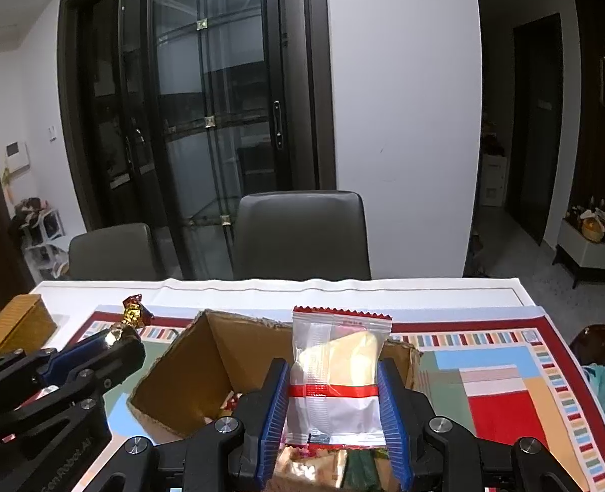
I wonder if the spot at (508, 225) is further away from the camera than the spot at (586, 353).
yes
I wonder if the spot at (286, 310) is further away from the camera than the spot at (205, 373).
yes
I wonder if the spot at (230, 270) is further away from the camera than the spot at (435, 314).
yes
